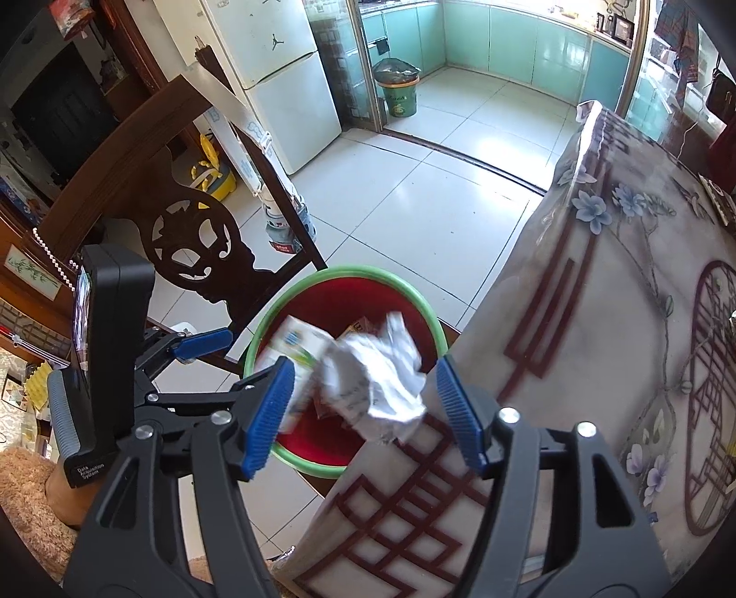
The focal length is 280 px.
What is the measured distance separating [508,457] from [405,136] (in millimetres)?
1734

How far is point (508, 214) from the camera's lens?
44.59 inches

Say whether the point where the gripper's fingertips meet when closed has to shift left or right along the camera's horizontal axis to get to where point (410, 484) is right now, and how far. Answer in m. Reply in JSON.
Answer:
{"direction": "right", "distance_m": 0.031}

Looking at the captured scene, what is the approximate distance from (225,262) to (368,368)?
41.9 centimetres

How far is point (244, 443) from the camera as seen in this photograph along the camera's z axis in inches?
2.62

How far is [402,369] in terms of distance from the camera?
0.535ft

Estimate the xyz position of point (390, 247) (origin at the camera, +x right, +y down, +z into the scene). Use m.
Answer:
(0.099, -0.170, 1.160)

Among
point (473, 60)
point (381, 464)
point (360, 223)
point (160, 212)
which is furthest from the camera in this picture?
point (473, 60)

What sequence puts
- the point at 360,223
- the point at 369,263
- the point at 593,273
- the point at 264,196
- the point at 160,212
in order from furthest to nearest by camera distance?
1. the point at 360,223
2. the point at 369,263
3. the point at 264,196
4. the point at 160,212
5. the point at 593,273

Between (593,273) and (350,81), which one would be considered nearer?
(593,273)

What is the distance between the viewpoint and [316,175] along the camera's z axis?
4.802 ft

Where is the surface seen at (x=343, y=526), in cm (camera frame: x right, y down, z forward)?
(-1.8, 18.4, 16.0)

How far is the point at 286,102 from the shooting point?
117.7 centimetres

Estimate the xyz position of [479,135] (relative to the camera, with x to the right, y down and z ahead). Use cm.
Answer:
(67.2, -90.8, 141.5)

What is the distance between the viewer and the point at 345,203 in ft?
4.330

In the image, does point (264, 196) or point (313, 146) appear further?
point (313, 146)

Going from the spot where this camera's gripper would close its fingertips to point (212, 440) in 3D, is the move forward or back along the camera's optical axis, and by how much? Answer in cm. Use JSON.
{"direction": "back", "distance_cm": 6.7}

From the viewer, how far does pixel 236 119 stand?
1.129 ft

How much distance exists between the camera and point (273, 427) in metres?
0.086

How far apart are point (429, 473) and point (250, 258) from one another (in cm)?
47.6

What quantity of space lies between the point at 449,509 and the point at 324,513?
10.2 cm

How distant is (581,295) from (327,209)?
4.080 ft

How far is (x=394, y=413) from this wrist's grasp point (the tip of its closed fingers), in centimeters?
4.4

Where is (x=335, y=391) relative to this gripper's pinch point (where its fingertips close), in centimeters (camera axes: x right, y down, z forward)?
(-2.0, 2.7, 3.6)

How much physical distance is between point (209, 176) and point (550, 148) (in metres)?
2.079

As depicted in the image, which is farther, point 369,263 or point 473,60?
point 473,60

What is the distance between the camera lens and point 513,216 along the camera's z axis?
3.682ft
